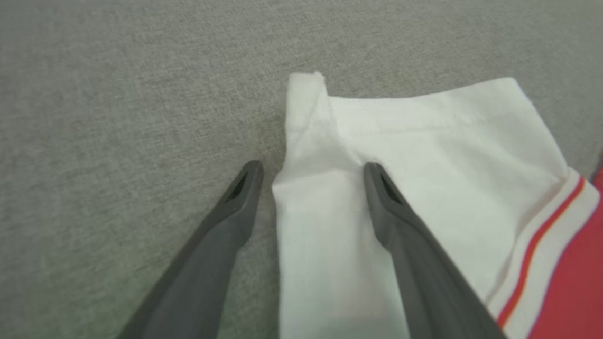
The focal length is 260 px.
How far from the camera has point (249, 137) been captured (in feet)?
0.333

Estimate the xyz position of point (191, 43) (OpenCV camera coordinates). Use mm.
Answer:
(-50, -57, 114)

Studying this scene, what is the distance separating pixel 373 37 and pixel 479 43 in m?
0.076

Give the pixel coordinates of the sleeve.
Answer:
[443,148]

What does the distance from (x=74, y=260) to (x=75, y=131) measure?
4.3cm

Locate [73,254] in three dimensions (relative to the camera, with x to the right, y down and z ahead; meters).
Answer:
(-0.066, 0.025, 0.075)

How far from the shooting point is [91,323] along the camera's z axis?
70 mm

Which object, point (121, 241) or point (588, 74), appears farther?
point (588, 74)

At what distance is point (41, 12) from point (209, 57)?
3.17 inches

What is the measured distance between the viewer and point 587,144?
0.142 meters

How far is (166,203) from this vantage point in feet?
0.280

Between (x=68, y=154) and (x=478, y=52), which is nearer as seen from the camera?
(x=68, y=154)

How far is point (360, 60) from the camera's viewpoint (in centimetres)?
13.3

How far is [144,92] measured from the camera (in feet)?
0.324

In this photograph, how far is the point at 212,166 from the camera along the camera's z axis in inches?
3.69

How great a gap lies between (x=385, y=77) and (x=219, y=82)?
8.3 cm

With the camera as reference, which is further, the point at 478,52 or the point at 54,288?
the point at 478,52

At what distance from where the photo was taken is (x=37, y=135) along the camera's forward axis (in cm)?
8.5
